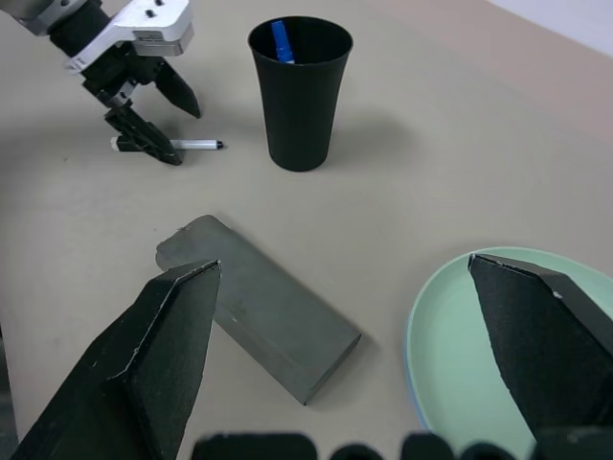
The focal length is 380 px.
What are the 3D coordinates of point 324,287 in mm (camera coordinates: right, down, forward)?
(17, 43, 284)

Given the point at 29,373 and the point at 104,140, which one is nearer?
the point at 29,373

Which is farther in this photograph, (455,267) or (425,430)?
(455,267)

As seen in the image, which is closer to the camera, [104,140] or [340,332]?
[340,332]

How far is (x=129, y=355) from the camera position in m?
0.06

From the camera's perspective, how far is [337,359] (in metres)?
0.23

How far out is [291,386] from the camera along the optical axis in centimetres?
22.7

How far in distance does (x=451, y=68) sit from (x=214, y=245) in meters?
0.39

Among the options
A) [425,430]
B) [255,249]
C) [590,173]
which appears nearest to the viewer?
[425,430]

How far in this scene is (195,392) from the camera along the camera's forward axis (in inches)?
3.34

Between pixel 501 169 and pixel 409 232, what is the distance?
13.2 centimetres

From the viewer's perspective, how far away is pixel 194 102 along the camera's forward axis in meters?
0.39

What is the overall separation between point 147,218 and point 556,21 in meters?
0.61

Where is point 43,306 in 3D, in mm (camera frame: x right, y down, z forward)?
(-185, 55, 267)

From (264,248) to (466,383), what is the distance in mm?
169

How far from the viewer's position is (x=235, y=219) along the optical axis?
316 mm

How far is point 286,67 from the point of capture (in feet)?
0.89

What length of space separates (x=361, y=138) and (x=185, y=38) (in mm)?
190

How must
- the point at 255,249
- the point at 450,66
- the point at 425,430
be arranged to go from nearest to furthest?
the point at 425,430 → the point at 255,249 → the point at 450,66

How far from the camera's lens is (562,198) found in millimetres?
344

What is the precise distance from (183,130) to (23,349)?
0.24 metres

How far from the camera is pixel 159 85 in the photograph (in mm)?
376

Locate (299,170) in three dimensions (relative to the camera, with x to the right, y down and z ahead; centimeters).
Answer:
(-0.2, -5.6, 35.5)
